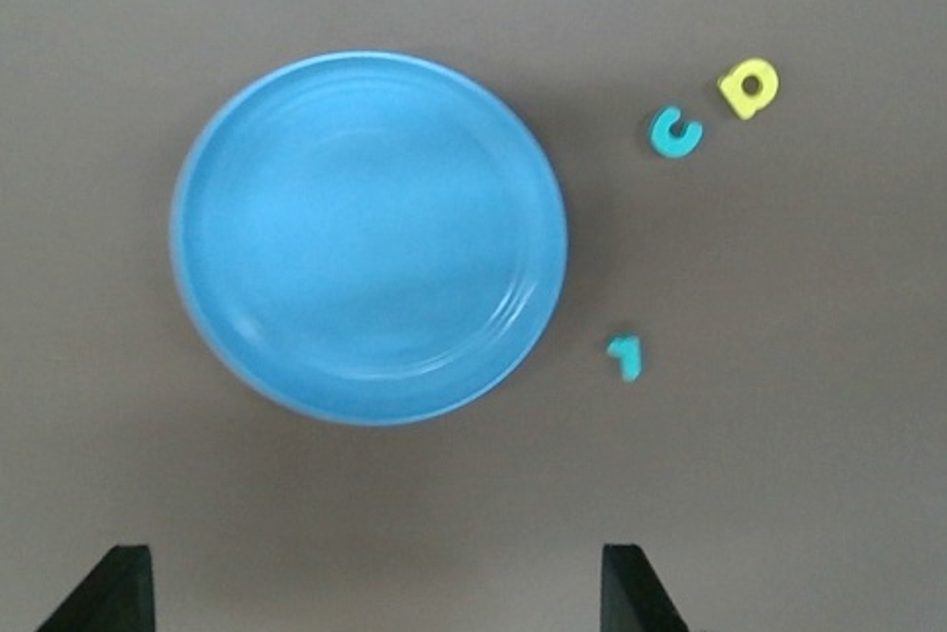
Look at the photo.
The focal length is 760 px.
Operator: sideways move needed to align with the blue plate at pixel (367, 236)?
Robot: Left: 0.9 in
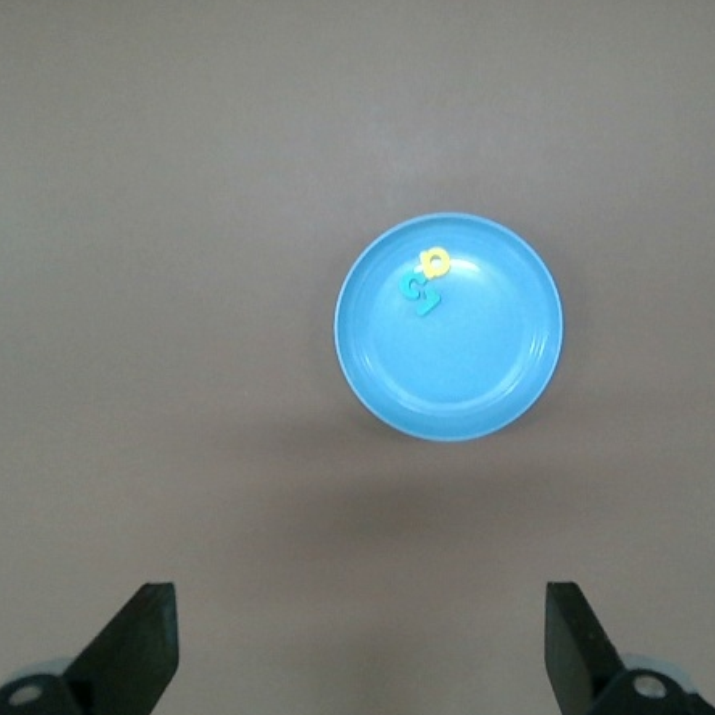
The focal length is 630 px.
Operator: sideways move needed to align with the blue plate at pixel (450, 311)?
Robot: Right: 2.0 in
